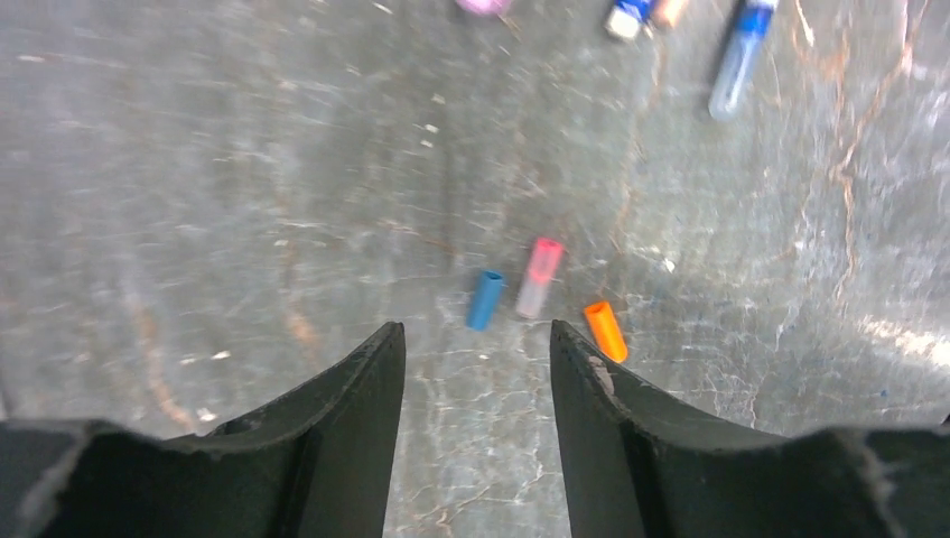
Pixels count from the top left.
For alignment with the orange cap located at x=598, y=313, the direction of travel is right.
Along the tool axis, the pink pen located at x=546, y=257 sits beyond the tool tip by 7.3cm.
The distance from the fingertips to the blue cap located at x=486, y=297 is 9.4cm.
